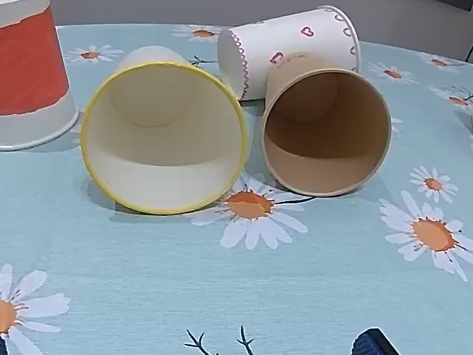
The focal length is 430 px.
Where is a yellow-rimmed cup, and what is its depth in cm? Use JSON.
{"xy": [164, 131], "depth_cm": 20.2}
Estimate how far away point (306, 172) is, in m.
0.239
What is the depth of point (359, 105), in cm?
22.5
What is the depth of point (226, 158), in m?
0.203
